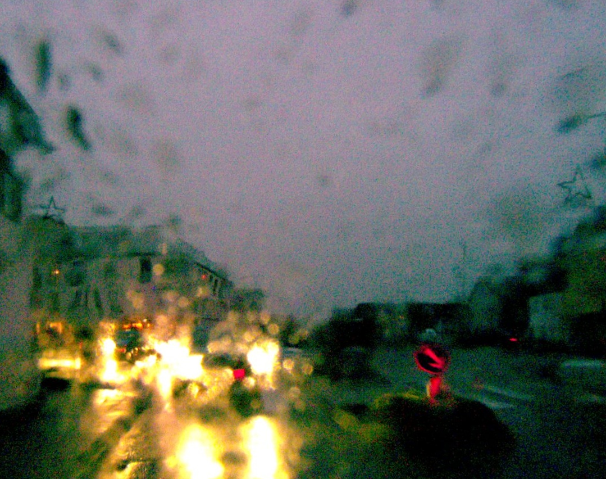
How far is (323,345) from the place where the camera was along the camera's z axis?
26205mm

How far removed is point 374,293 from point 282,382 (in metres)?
8.67

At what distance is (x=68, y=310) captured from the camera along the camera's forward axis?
5011 centimetres

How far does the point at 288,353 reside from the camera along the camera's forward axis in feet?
84.3

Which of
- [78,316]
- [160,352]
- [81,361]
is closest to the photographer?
[81,361]

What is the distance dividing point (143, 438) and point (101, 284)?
153 ft

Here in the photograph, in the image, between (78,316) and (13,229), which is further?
(78,316)

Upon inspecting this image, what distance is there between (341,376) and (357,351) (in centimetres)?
1255

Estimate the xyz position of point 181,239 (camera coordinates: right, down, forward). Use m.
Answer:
(-14.39, -0.04, 59.24)

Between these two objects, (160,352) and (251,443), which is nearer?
(251,443)

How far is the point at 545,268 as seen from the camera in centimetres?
6302

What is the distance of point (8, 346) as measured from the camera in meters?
12.6

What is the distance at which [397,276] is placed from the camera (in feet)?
24.6

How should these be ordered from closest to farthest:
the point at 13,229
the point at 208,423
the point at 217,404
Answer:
the point at 208,423
the point at 217,404
the point at 13,229

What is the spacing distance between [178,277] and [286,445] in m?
45.0

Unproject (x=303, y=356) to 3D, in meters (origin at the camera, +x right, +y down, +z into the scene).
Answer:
(-0.10, 5.76, 25.10)

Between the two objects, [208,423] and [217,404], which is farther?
[217,404]

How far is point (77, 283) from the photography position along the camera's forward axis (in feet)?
167

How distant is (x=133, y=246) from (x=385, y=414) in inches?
1887

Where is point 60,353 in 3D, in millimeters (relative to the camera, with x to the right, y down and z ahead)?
(-7615, 3441, 14712)

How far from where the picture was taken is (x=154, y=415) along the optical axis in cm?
965

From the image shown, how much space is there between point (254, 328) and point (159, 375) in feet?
48.0

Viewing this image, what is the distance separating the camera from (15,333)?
13.2 metres
